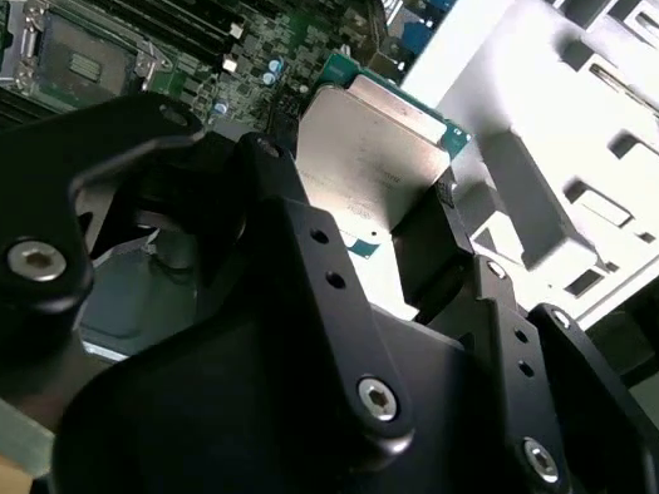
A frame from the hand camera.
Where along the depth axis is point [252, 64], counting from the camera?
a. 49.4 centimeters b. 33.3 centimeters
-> b
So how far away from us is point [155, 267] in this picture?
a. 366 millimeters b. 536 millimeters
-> a
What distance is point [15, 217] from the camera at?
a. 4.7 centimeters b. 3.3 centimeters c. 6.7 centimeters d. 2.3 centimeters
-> c
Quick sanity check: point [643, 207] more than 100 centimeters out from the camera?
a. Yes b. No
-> b
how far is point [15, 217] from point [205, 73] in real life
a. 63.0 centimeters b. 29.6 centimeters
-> b
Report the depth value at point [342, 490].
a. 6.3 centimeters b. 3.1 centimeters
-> a
